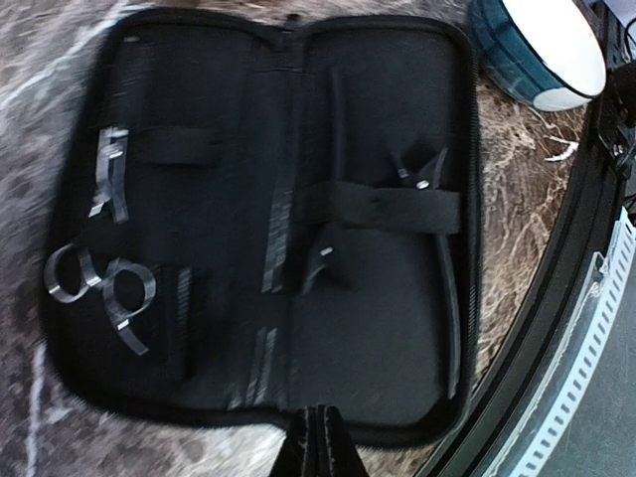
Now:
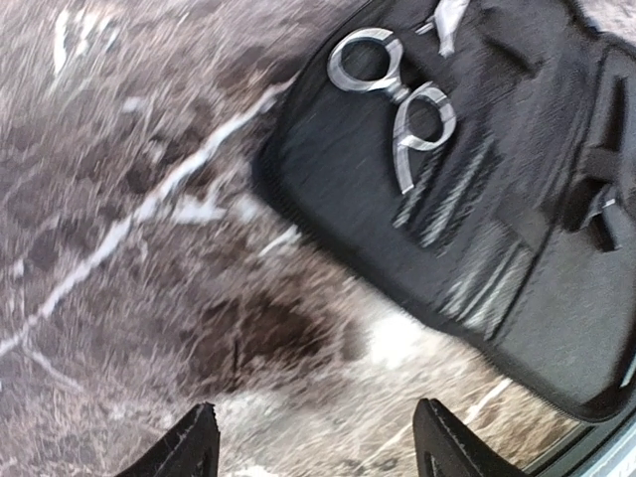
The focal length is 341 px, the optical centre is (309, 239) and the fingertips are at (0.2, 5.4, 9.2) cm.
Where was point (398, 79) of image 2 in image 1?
[96, 277]
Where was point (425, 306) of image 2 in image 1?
[212, 412]
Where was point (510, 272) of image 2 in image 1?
[270, 356]
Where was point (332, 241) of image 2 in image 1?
[121, 407]
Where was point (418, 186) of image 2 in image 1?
[153, 342]
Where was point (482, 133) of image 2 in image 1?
[177, 272]
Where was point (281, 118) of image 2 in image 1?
[56, 335]
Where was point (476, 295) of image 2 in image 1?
[249, 386]
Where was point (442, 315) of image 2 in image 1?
[230, 411]
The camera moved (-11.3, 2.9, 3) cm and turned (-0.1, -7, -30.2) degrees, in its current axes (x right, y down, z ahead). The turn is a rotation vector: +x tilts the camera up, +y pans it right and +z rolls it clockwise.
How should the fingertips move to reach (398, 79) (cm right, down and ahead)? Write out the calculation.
Same point in image 1: (96, 277)
Lens distortion: too large to triangulate
Depth by eye ≈ 12.0 cm
Right of the camera ≈ 3.5 cm
Down from the camera ≈ -6.2 cm
From the fingertips = (right, down, depth) − fingertips = (3.5, -6.2, 12.0) − (0.2, 5.4, 9.2) = (3.3, -11.6, 2.8) cm
Is that point where the fingertips would close? no
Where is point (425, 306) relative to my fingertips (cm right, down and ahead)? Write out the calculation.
Same point in image 1: (212, 412)
Lens distortion: too large to triangulate
Depth by eye ≈ 12.7 cm
Right of the camera ≈ 4.6 cm
Down from the camera ≈ 2.6 cm
From the fingertips = (right, down, depth) − fingertips = (4.6, 2.6, 12.7) − (0.2, 5.4, 9.2) = (4.4, -2.8, 3.5) cm
Is that point where the fingertips would close? no
